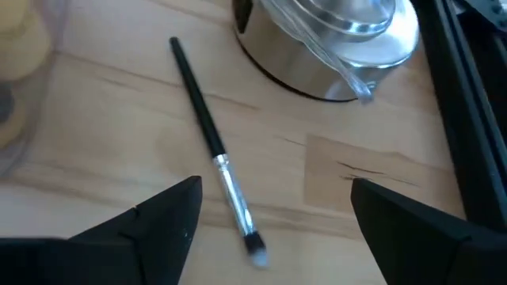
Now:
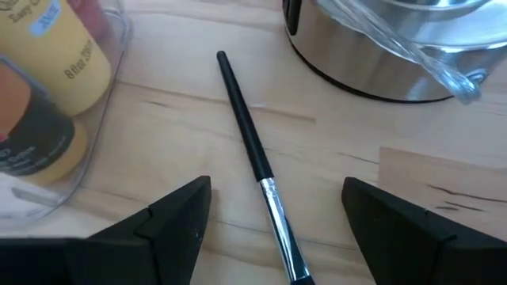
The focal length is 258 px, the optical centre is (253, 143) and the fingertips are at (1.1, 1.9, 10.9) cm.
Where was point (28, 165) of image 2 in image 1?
out of view
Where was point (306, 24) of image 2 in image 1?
[254, 26]
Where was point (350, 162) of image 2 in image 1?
[285, 144]
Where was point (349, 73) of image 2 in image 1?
[286, 72]
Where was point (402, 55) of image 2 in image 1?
[328, 64]
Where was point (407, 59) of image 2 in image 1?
[332, 68]
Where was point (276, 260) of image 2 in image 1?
[230, 222]
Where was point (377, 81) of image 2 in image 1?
[306, 81]
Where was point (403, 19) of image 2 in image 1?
[325, 34]
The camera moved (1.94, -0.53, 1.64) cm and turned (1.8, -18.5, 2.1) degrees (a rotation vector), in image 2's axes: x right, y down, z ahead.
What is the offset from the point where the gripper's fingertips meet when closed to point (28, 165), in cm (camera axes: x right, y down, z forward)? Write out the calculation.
Match in image 1: out of view, so can't triangulate
Depth ≈ 10.1 cm
Right of the camera = (x − centre x) × depth / focal length = (28 − 253) × 10.1 / 258 = -8.8 cm
Down from the camera = (y − centre y) × depth / focal length = (165 − 143) × 10.1 / 258 = 0.9 cm
Offset = (right, down, depth) − fingertips = (-8.8, 0.9, 10.1) − (1.1, 1.9, 10.9) = (-9.9, -1.0, -0.8) cm
Is that point where the fingertips would close? no
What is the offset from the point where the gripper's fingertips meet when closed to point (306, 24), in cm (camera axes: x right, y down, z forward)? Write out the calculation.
Match in image 1: (254, 26)
Lens distortion: small
Without the rotation = (254, 26) rotated by (-1.8, 18.5, -2.1) degrees = (335, 28)
Disparity in x = 335 − 306 = 29 px
Pixels from centre = 335 − 253 = 82 px
Depth = (focal length × move right − pixels from centre × move ahead) / disparity = (258 × 1.94 − 82 × 1.64) / 29 = (500.52 − 134.48) / 29 = 366.04 / 29 = 12.6 cm
Right of the camera = (x − centre x) × depth / focal length = (306 − 253) × 12.6 / 258 = 2.6 cm
Down from the camera = (y − centre y) × depth / focal length = (24 − 143) × 12.6 / 258 = -5.8 cm
Offset = (right, down, depth) − fingertips = (2.6, -5.8, 12.6) − (1.1, 1.9, 10.9) = (1.5, -7.7, 1.7) cm
Is that point where the fingertips would close? no
